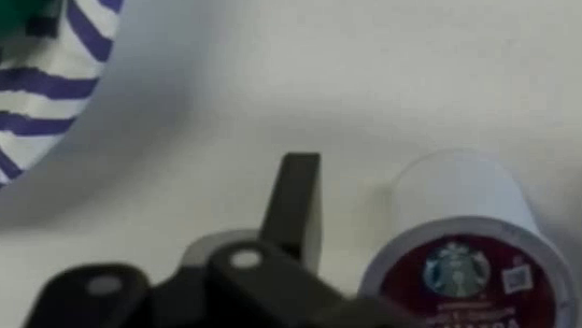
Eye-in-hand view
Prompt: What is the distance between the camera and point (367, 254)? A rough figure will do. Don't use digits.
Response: twenty-two centimetres

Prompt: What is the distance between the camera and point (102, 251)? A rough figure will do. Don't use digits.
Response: twenty-four centimetres

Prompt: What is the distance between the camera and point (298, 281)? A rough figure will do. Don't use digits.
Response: eleven centimetres

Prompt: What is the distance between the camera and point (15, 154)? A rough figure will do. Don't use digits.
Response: eighteen centimetres

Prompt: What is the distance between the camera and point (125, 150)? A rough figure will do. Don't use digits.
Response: twenty-two centimetres

